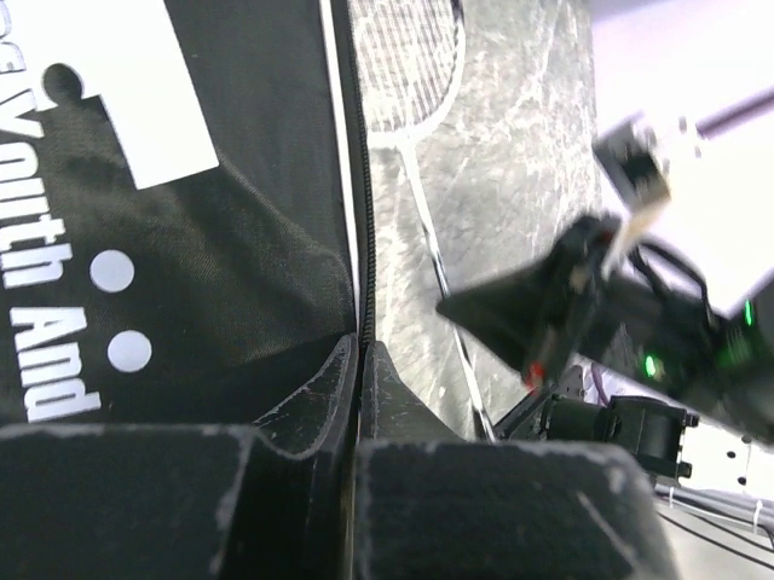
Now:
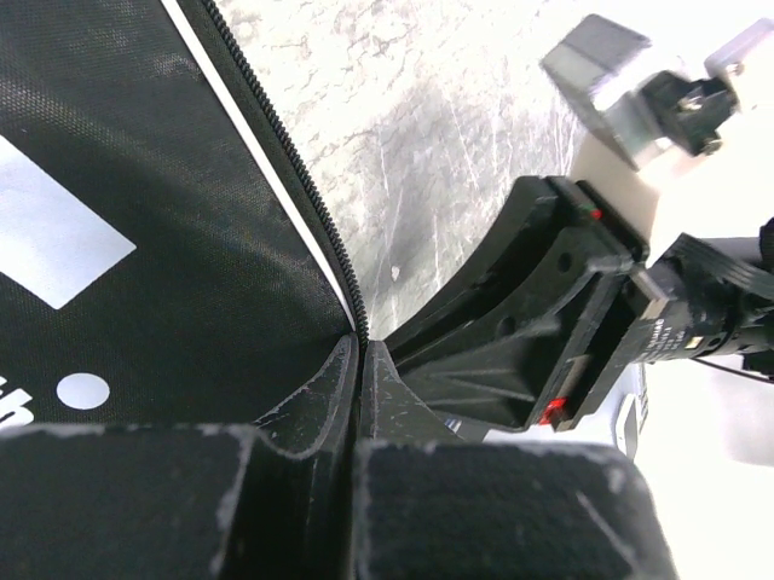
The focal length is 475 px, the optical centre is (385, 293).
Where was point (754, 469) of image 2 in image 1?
out of view
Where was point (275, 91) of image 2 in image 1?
[392, 254]
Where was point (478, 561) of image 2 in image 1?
on the gripper
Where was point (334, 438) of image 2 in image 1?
on the gripper
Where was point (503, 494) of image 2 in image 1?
on the gripper
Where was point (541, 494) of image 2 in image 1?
on the gripper
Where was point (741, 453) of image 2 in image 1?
out of view
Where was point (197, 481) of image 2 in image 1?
on the gripper
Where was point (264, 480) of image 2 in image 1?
on the gripper
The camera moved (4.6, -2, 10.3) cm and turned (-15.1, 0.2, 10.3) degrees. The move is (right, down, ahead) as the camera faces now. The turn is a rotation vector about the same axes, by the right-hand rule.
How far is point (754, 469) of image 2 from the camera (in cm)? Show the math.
Match in image 1: out of view, so can't triangulate
Depth ~ 81.6 cm
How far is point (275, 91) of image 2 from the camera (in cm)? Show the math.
Match in image 1: (392, 254)
Lens distortion: small
With the camera's turn undone = (392, 254) rotated by (15.1, -0.2, -10.3) degrees = (371, 122)
Disparity in x = 371 - 275 = 96 px
Pixels from centre = 371 - 385 = -14 px
Depth = (focal length * move right - pixels from centre * move ahead) / disparity = (475 * 4.6 - (-14) * 10.3) / 96 = (2185 - (-144.2)) / 96 = 2329.2 / 96 = 24.3 cm
